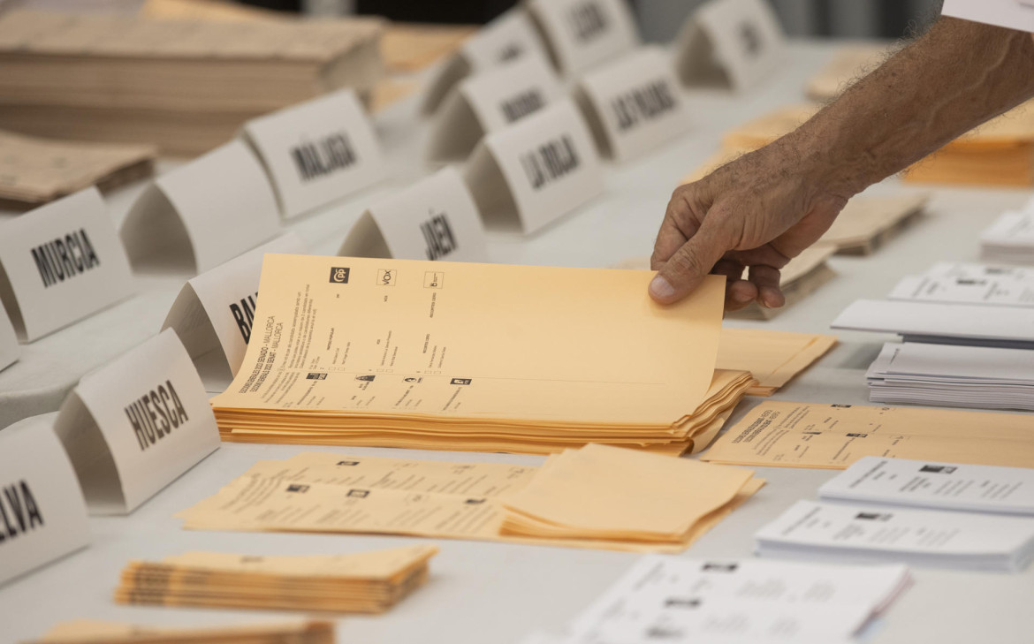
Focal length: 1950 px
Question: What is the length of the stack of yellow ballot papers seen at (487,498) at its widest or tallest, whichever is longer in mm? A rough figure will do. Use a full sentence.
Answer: The overall length of the stack of yellow ballot papers seen at (487,498) works out to 310mm.

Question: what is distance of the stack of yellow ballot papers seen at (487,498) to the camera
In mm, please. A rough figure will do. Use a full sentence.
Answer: The z-distance from the camera to the stack of yellow ballot papers seen at (487,498) is 1044mm.

